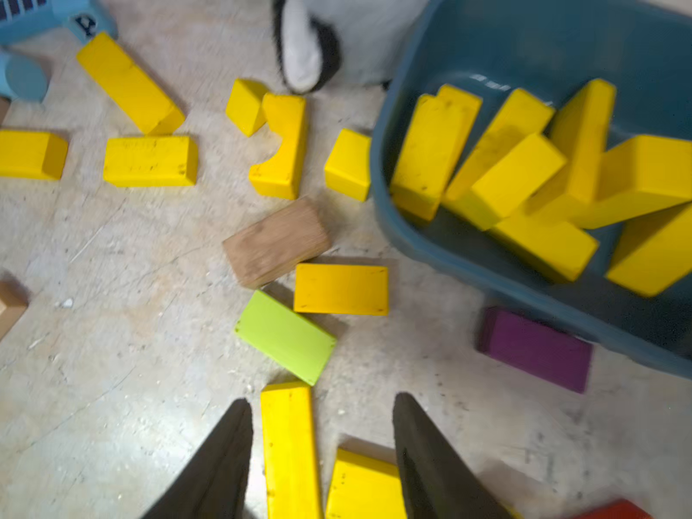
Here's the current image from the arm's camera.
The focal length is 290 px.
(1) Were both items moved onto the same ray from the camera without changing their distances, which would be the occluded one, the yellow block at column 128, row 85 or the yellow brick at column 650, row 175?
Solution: the yellow block
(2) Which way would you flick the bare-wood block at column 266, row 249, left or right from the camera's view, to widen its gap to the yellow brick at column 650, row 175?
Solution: left
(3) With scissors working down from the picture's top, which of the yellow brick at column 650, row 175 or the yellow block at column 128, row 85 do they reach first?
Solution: the yellow block
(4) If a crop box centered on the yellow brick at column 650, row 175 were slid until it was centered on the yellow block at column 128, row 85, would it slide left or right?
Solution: left
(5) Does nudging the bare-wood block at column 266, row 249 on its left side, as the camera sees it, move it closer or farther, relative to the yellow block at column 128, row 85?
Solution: farther
